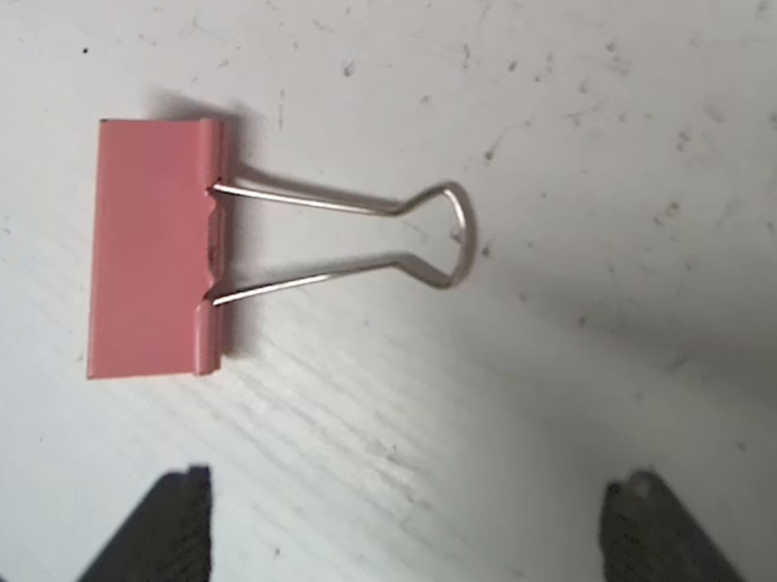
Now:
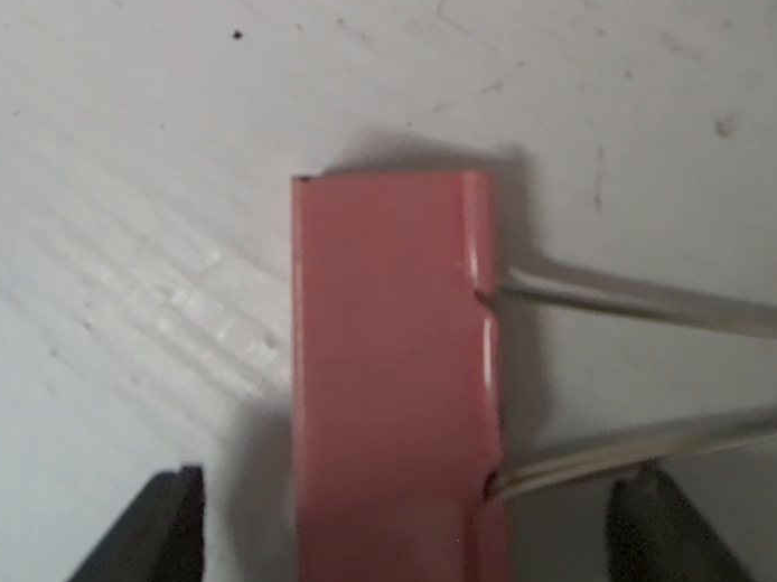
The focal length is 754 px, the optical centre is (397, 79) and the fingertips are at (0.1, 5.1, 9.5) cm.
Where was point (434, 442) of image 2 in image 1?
[172, 269]
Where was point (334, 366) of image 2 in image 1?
[119, 227]
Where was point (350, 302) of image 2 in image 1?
[129, 191]
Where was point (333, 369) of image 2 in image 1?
[118, 228]
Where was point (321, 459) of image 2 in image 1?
[111, 278]
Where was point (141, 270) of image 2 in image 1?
[36, 194]
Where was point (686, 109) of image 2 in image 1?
[328, 61]
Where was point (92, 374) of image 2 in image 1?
[11, 259]
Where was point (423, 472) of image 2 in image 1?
[166, 286]
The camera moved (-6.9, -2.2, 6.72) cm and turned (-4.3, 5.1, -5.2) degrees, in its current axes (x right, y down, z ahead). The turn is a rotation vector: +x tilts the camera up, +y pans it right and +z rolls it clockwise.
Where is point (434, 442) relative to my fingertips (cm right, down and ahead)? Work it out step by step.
Match in image 1: (172, 269)
Lens distortion: small
With the camera's turn undone = (172, 269) rotated by (4.3, -5.1, 5.2) degrees = (87, 190)
Parallax in x = 87 − 434 = -347 px
Pixels from centre = 87 − 397 = -310 px
Depth = (focal length × move right − pixels from centre × move ahead) ÷ parallax = (754 × (-6.9) − (-310) × 6.72) ÷ (-347) = (-5202.6 − (-2083.2)) ÷ (-347) = -3119.4 ÷ (-347) = 9.0 cm
Right of the camera ≈ 0.4 cm
Down from the camera ≈ 4.0 cm
Offset = (right, down, depth) − fingertips = (0.4, 4.0, 9.0) − (0.1, 5.1, 9.5) = (0.3, -1.1, -0.5) cm
Would closing now pinch that exact spot? maybe
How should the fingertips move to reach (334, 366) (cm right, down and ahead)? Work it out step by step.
Match in image 1: (119, 227)
Lens distortion: small
With the camera's turn undone = (119, 227) rotated by (4.3, -5.1, 5.2) degrees = (33, 144)
Parallax in x = 33 − 334 = -301 px
Pixels from centre = 33 − 397 = -364 px
Depth = (focal length × move right − pixels from centre × move ahead) ÷ parallax = (754 × (-6.9) − (-364) × 6.72) ÷ (-301) = (-5202.6 − (-2446.08)) ÷ (-301) = -2756.52 ÷ (-301) = 9.2 cm
Right of the camera ≈ -0.8 cm
Down from the camera ≈ 3.2 cm
Offset = (right, down, depth) − fingertips = (-0.8, 3.2, 9.2) − (0.1, 5.1, 9.5) = (-0.9, -1.9, -0.3) cm
Would closing now pinch that exact spot? maybe
